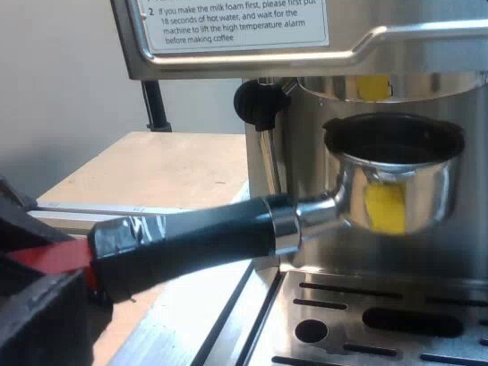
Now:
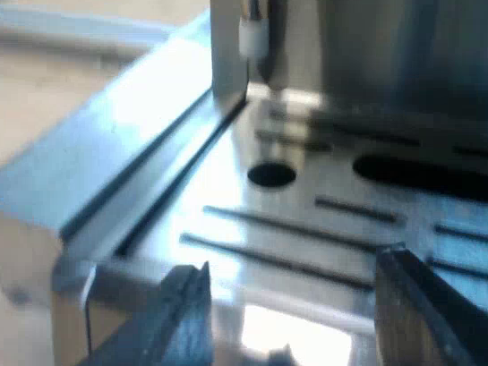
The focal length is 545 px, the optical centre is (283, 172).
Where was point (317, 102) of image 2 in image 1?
[329, 272]
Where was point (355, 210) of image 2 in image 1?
[370, 350]
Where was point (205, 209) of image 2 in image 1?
[274, 360]
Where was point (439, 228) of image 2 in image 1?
[423, 357]
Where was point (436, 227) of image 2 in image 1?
[421, 357]
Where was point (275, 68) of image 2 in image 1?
[299, 251]
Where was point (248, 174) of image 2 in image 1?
[296, 332]
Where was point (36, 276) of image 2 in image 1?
out of view
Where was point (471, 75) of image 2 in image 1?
[428, 249]
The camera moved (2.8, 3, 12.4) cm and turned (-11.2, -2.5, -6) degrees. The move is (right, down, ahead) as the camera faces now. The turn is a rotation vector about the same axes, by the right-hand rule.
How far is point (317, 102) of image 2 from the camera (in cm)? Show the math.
Match in image 1: (329, 272)
Lens distortion: small
Without the rotation = (329, 272) rotated by (11.2, 2.5, 6) degrees = (347, 170)
Shift in y = 170 - 102 = 68 px
Pixels from centre = 170 - 172 = -2 px
Depth = (focal length * move down - pixels from centre * move ahead) / shift = (545 * 3 - (-2) * 12.4) / 68 = (1635 - (-24.8)) / 68 = 1659.8 / 68 = 24.4 cm
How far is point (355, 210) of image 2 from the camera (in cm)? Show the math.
Match in image 1: (370, 350)
Lens distortion: small
Without the rotation = (370, 350) rotated by (11.2, 2.5, 6) degrees = (377, 248)
Shift in y = 248 - 210 = 38 px
Pixels from centre = 248 - 172 = 76 px
Depth = (focal length * move down - pixels from centre * move ahead) / shift = (545 * 3 - 76 * 12.4) / 38 = (1635 - 942.4) / 38 = 692.6 / 38 = 18.2 cm
